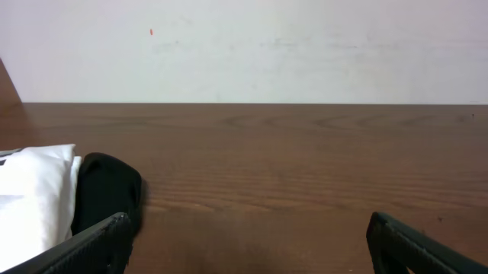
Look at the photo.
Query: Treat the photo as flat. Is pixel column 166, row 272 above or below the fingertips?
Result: Below.
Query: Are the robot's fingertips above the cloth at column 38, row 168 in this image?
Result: No.
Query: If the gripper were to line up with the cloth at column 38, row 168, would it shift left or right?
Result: Left.
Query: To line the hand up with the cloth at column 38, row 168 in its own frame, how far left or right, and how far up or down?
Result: 21.7 centimeters to the left and 7.0 centimeters down.
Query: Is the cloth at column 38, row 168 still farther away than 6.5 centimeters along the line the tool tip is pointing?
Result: Yes.
